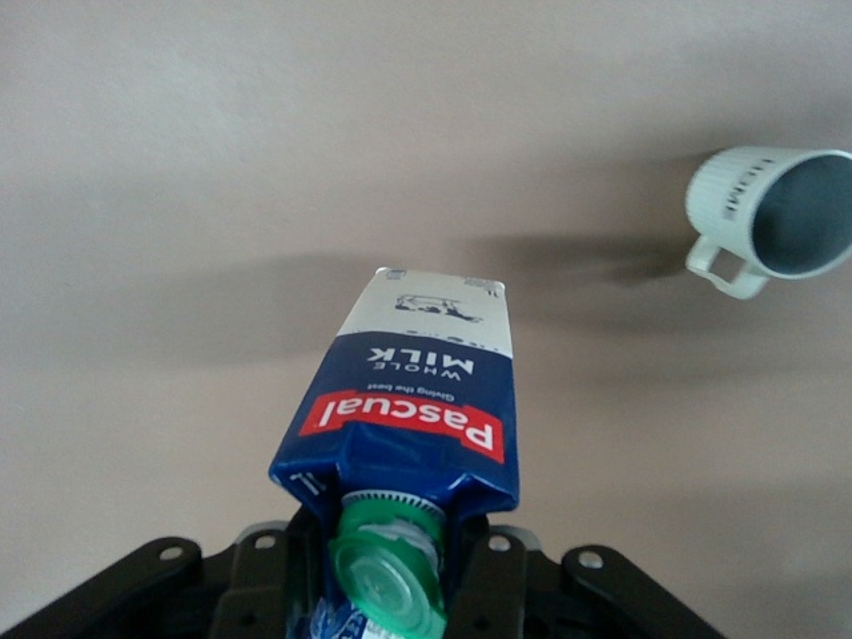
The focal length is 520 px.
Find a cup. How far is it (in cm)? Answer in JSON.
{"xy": [774, 216], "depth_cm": 41.1}
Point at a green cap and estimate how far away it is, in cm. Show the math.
Location: (386, 575)
Opposite edges: (335, 570), (436, 566)
Size in the image = sqrt((436 - 335)^2 + (570 - 566)^2) = 101 px
Real size: about 2.5 cm
Distance = focal length * real size / size in the image = 520 * 2.5 / 101 = 12.9 cm
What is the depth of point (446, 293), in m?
0.20
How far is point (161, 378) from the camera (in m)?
0.49
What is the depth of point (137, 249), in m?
0.45
